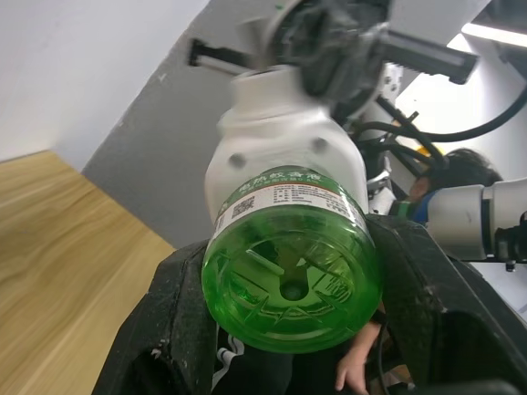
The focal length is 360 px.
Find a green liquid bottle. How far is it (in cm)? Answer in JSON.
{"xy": [291, 273], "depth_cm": 8.4}
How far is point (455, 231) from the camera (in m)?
0.28
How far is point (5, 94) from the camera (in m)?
0.33
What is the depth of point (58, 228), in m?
0.41
